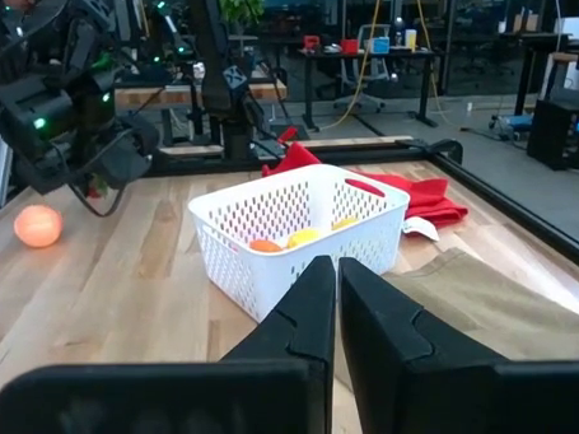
Verify: width of the peach-orange ball > 0.029m?
Yes.
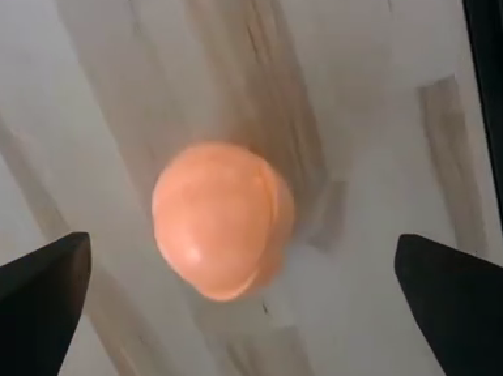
Verify: width of the peach ball > 0.1m?
No.
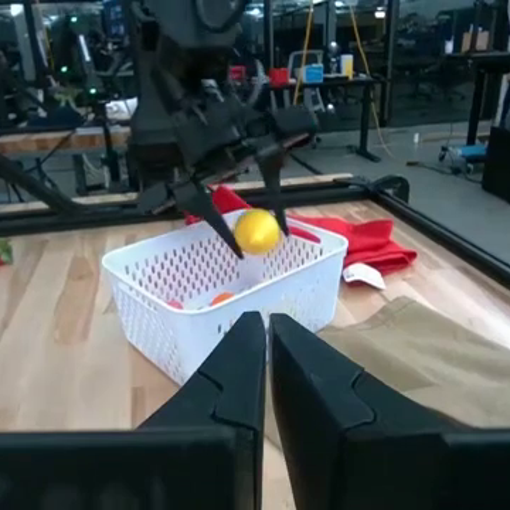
Verify: width of the lemon > 0.02m?
Yes.
